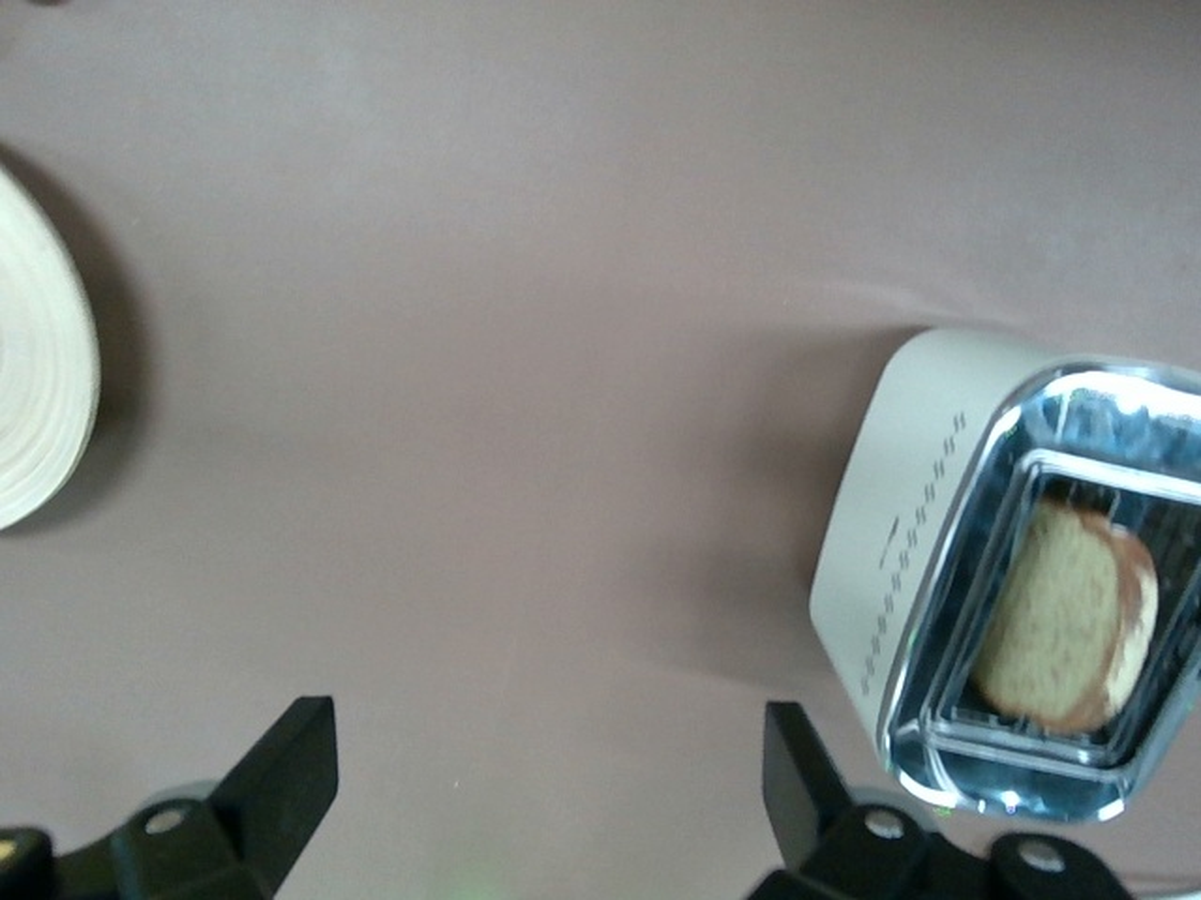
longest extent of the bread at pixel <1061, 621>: 10.5 cm.
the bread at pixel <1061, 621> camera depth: 34.4 cm.
